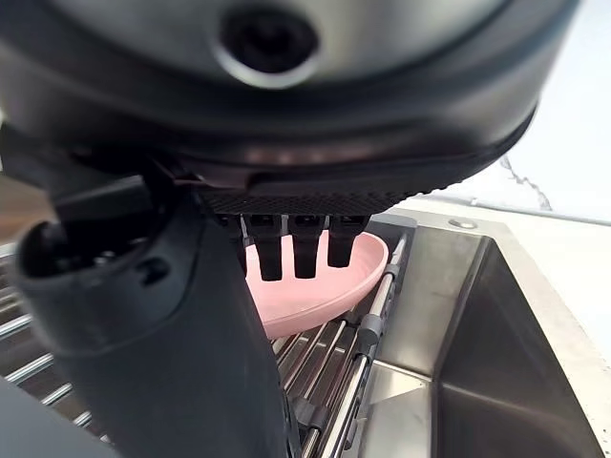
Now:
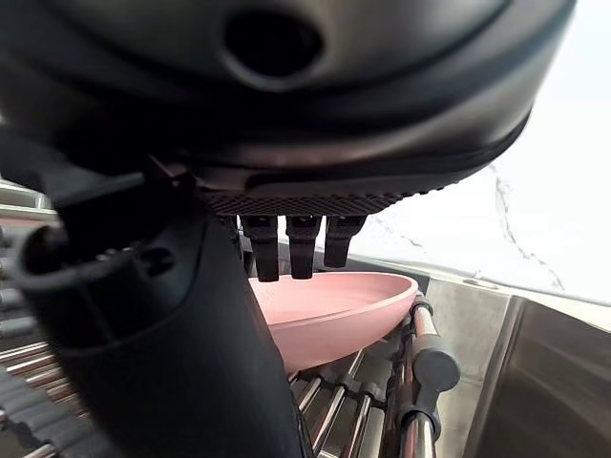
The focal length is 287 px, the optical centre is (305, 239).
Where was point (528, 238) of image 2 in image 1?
[525, 161]
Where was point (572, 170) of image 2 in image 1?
[572, 90]
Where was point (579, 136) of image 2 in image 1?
[581, 54]
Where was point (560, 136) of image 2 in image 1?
[563, 55]
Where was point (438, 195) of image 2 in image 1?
hidden
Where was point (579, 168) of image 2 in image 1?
[580, 87]
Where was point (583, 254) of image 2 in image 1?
[575, 171]
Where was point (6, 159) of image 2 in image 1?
on the gripper
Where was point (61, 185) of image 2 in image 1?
on the gripper
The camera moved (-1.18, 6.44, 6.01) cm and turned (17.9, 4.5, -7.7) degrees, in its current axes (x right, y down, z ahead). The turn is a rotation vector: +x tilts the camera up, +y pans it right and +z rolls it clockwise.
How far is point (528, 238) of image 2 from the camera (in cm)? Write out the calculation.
In image 1: (525, 161)
Lens distortion: small
Corrected for the turn = (525, 161) rotated by (-17.9, -4.5, 7.7) degrees = (490, 280)
Shift in y = 280 - 238 = 42 px
Pixels from centre = 280 - 239 = 41 px
Depth = (focal length · move down - pixels from centre · move ahead) / shift = (287 · 6.44 - 41 · 6.01) / 42 = (1848.28 - 246.41) / 42 = 1601.87 / 42 = 38.1 cm
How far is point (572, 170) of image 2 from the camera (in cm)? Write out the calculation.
In image 1: (572, 90)
Lens distortion: small
Corrected for the turn = (572, 90) rotated by (-17.9, -4.5, 7.7) degrees = (523, 225)
Shift in y = 225 - 170 = 55 px
Pixels from centre = 225 - 239 = -14 px
Depth = (focal length · move down - pixels from centre · move ahead) / shift = (287 · 6.44 - (-14) · 6.01) / 55 = (1848.28 - (-84.14)) / 55 = 1932.42 / 55 = 35.1 cm
